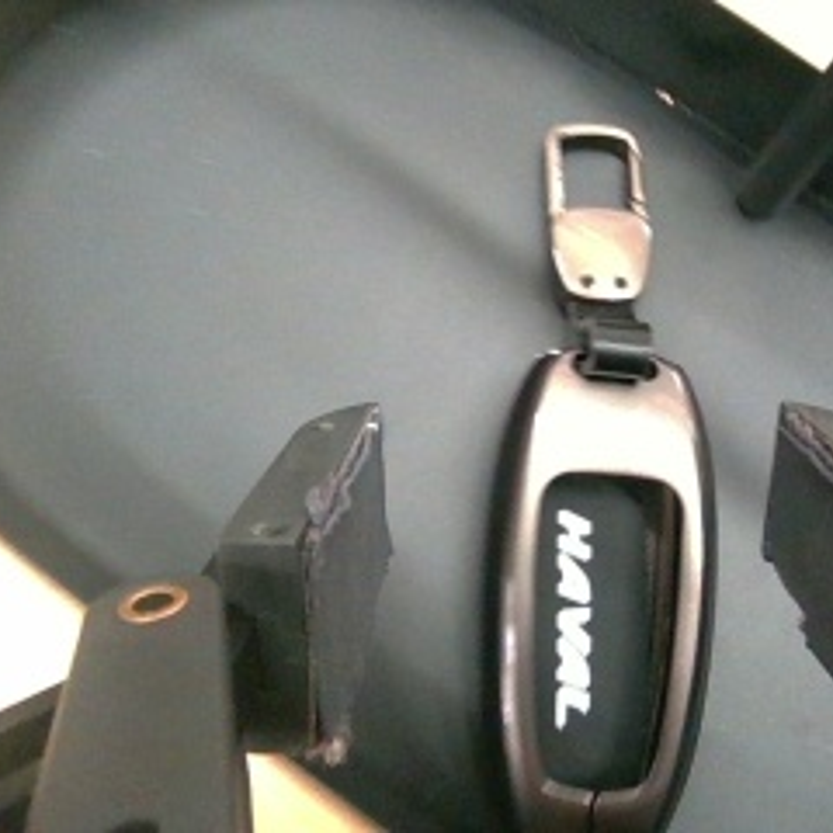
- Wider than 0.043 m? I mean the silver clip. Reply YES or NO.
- NO
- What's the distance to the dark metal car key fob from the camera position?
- 0.131 m
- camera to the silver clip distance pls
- 0.163 m
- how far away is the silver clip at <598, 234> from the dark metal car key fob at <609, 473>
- 0.059 m
